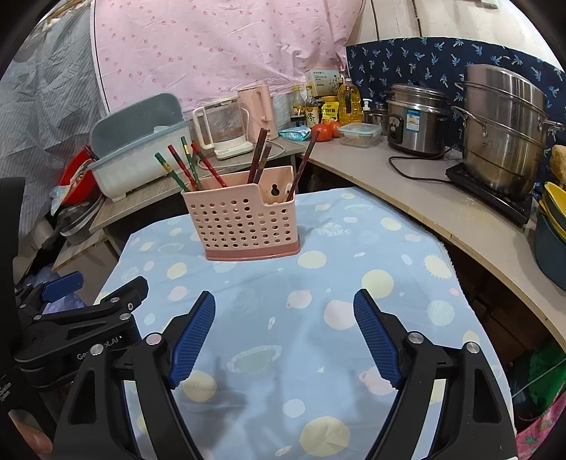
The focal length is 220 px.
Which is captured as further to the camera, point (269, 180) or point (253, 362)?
point (269, 180)

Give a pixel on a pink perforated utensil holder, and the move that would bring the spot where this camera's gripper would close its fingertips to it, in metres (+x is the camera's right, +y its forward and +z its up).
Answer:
(244, 223), offset (-0.067, 0.230, 0.061)

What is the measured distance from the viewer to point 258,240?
381 mm

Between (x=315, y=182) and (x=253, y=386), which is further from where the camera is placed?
(x=315, y=182)

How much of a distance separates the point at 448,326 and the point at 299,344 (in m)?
0.22

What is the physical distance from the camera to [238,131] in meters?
0.74

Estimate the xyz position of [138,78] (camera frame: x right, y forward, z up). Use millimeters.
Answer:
(-621, 582, 676)

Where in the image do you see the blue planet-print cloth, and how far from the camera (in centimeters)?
[311,318], 28.8 centimeters

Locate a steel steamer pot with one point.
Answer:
(502, 124)

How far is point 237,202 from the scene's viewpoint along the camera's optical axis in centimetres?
33.5

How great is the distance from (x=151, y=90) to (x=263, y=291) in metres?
0.95

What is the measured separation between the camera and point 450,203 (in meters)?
0.41

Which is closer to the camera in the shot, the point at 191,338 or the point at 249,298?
the point at 191,338

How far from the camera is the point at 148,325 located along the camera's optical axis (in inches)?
11.74

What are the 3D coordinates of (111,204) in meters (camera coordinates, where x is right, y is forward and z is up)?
(-0.638, 0.619, 0.124)

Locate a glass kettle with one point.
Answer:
[219, 124]

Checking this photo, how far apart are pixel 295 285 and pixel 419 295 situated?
19.9 centimetres

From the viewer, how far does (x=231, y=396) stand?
0.21 meters

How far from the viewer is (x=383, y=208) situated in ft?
1.59

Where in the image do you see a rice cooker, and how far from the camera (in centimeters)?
(413,117), 56.2 centimeters

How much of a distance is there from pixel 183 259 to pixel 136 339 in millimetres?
358

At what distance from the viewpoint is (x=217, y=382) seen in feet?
0.73
